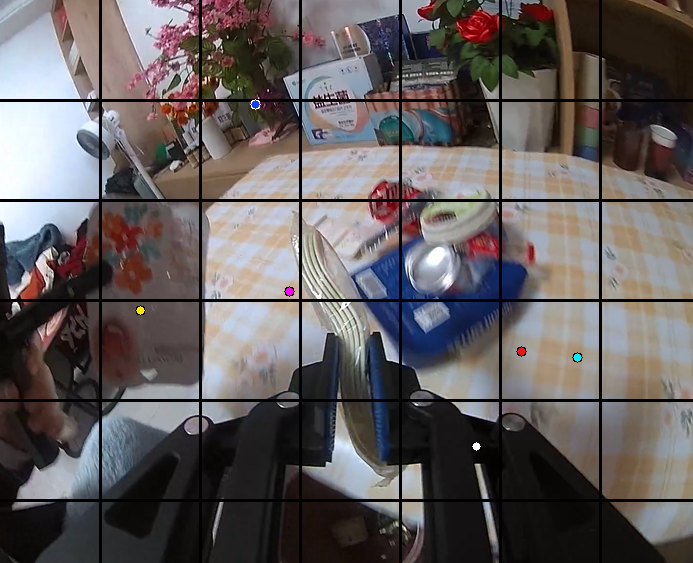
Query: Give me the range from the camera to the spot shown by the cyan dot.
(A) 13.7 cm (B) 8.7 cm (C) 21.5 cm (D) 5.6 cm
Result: C
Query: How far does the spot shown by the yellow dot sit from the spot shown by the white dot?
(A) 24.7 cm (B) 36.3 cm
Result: A
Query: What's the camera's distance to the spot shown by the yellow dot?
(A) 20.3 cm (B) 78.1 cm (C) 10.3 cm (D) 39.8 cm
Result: A
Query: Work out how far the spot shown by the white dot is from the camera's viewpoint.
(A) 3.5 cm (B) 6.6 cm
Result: B
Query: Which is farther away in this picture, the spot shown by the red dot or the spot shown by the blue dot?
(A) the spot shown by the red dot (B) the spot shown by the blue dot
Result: B
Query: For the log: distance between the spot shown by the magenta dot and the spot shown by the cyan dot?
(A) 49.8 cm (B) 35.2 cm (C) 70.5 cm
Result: B
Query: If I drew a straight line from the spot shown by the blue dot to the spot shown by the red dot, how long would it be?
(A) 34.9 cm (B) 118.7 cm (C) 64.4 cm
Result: B
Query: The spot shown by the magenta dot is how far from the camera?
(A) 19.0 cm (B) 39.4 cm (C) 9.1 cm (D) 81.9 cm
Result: B
